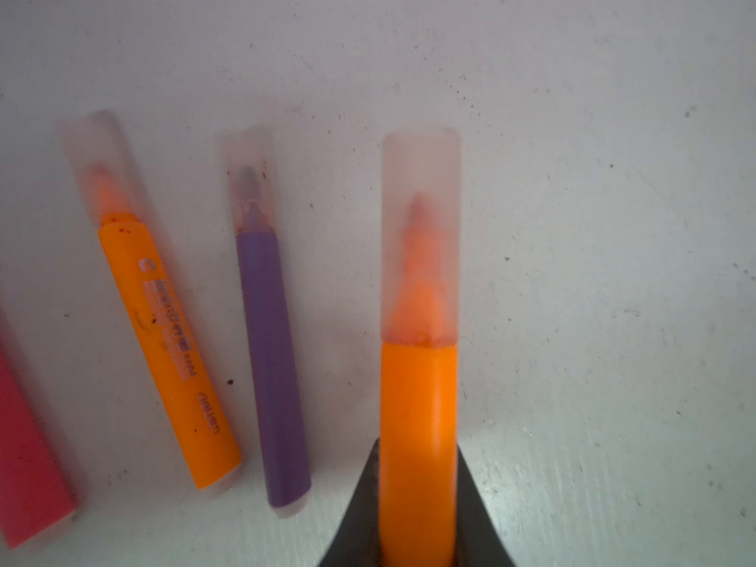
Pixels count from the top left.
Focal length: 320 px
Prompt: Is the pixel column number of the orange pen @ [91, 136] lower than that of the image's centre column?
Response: yes

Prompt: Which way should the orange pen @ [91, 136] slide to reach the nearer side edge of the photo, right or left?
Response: left

